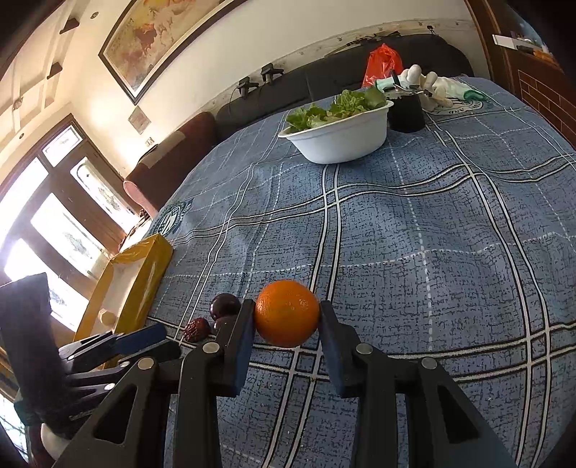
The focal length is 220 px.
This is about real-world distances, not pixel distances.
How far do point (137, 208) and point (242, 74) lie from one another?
8.587 feet

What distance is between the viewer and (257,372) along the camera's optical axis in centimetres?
14.3

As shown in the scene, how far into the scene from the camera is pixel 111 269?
0.40 metres

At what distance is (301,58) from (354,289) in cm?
165.6

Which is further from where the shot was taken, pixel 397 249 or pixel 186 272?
pixel 186 272

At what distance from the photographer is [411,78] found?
7.83 inches

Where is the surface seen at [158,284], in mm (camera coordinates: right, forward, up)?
(-195, 299, -56)

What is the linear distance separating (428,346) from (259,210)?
239 millimetres

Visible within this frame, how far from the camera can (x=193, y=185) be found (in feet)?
1.76

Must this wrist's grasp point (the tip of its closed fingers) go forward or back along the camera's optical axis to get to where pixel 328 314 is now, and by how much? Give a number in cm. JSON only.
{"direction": "back", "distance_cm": 2.6}

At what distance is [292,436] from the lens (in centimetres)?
10.1

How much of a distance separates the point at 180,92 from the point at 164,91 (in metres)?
0.21

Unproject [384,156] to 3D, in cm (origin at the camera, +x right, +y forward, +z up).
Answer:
(11.2, 21.5, 10.3)

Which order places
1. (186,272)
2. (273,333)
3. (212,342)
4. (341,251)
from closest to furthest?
(212,342) → (273,333) → (341,251) → (186,272)

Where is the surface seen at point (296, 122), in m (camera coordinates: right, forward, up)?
(0.015, 0.256, 0.166)

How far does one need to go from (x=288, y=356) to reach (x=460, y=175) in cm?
21.0

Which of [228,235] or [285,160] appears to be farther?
[285,160]

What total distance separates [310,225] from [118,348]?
0.730 ft

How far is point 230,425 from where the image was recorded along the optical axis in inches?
4.70

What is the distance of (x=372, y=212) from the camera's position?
0.579ft

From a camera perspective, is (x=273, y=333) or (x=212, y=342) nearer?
(x=212, y=342)

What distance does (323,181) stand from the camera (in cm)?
23.0

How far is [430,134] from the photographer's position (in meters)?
0.20

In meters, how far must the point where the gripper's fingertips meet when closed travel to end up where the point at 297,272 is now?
0.06

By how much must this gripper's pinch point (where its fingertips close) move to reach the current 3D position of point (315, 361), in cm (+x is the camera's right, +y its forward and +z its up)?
(1.9, 0.0, -3.7)

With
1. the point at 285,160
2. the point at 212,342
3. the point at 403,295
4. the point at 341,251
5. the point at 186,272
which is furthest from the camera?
the point at 285,160

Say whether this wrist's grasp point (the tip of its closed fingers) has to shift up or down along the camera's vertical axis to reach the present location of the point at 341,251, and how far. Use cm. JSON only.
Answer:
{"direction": "up", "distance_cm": 3.4}
